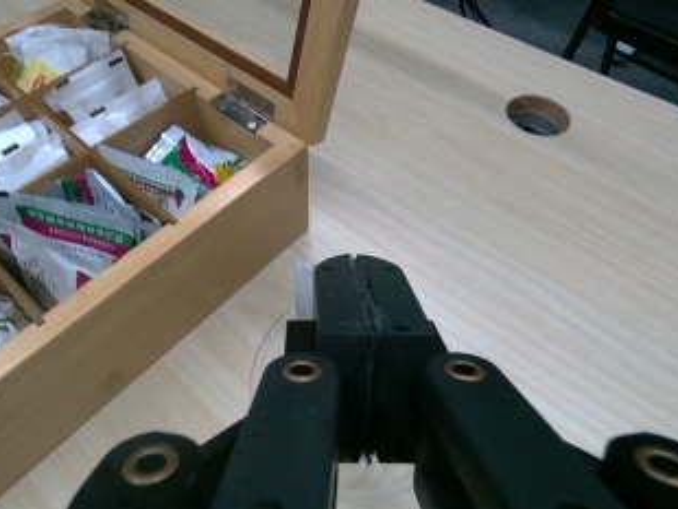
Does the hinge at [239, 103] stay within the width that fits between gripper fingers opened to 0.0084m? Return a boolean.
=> False
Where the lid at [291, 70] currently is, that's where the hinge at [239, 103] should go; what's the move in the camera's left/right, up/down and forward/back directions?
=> Right 0.031m, then up 0.007m, then back 0.030m.
